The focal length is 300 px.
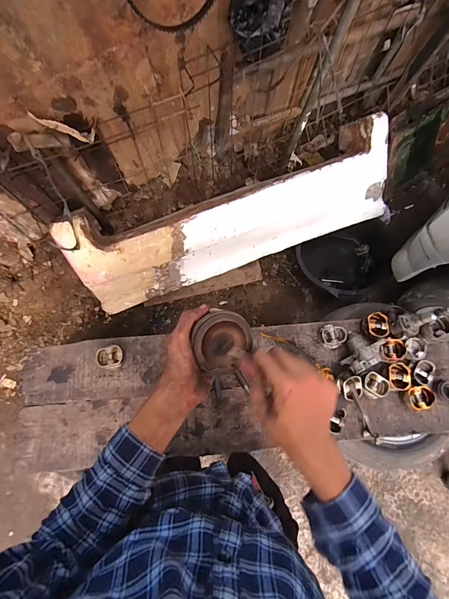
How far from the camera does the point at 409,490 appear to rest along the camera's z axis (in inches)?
49.95

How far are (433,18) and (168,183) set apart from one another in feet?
3.823

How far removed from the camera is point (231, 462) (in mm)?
768

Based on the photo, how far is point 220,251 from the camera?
4.142 feet

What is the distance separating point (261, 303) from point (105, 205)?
80.9 cm

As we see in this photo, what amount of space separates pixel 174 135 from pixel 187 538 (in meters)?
1.147

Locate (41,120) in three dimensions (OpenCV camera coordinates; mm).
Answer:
(-474, -464, 783)

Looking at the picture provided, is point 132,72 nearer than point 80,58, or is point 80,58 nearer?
point 80,58

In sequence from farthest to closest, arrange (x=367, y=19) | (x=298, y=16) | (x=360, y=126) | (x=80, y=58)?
1. (x=360, y=126)
2. (x=367, y=19)
3. (x=298, y=16)
4. (x=80, y=58)

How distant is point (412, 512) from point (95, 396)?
1346 mm

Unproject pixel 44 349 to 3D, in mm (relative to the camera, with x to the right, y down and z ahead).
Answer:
(-513, 143, 861)

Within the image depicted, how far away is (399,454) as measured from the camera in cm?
99.0

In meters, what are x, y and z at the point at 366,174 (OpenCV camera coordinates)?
(0.597, -0.524, 1.269)

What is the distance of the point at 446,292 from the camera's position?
1.078 meters

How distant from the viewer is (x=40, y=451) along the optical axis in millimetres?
782

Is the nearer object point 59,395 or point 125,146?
point 59,395

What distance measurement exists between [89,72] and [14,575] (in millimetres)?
917

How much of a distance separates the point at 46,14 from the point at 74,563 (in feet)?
2.942

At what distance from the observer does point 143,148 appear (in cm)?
105.0

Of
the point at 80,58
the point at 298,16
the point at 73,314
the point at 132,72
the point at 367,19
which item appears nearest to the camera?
the point at 80,58

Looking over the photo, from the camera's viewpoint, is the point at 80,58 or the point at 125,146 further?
the point at 125,146

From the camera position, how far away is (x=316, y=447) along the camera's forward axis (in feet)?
1.042

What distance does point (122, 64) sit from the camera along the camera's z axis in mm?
751
